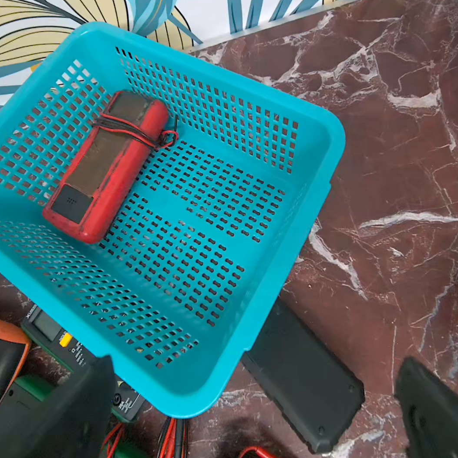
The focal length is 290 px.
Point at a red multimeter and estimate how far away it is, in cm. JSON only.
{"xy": [84, 203], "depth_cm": 34.5}
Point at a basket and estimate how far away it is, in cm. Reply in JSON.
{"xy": [163, 296], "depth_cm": 33.7}
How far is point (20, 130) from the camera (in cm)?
34.1
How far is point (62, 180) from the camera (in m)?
0.37
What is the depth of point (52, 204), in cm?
35.6
